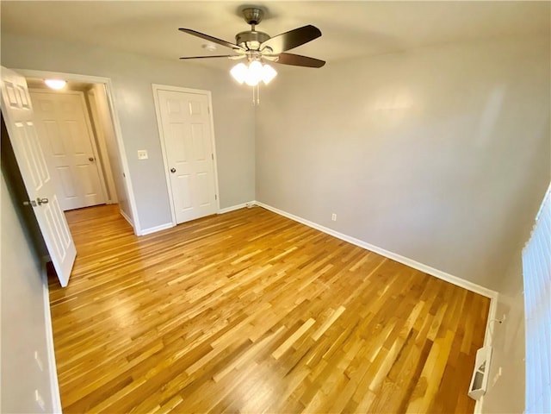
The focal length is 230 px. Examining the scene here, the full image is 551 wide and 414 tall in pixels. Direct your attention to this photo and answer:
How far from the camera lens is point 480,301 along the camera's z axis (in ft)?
7.62

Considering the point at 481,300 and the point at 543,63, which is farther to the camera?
the point at 481,300

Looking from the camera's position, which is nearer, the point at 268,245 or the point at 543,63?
the point at 543,63

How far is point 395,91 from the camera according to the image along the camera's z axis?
2.58 meters

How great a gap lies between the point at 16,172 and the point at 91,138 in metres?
2.52

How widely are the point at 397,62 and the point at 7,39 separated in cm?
380

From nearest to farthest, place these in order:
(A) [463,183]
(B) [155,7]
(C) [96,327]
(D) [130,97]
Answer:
(B) [155,7] → (C) [96,327] → (A) [463,183] → (D) [130,97]

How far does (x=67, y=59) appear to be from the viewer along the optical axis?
2.44 meters

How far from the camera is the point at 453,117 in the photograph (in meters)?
2.27

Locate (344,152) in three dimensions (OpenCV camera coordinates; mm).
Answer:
(943, -744, 3160)

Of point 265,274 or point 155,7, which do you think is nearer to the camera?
point 155,7

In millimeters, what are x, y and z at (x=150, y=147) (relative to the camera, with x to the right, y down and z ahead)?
(-1756, -839, 3254)

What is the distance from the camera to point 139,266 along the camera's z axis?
273cm

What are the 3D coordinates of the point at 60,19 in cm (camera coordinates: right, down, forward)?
(-172, -150, 185)

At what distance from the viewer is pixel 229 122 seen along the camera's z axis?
3975mm

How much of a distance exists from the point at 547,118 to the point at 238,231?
3468 millimetres

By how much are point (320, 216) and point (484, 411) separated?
2.63 meters

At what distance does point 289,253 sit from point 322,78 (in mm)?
2381

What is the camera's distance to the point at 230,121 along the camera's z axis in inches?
157

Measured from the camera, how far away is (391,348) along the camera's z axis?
5.93 feet

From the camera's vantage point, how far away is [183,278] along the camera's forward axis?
2537 millimetres

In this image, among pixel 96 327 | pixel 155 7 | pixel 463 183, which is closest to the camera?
pixel 155 7

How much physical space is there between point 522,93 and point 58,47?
4.35 meters
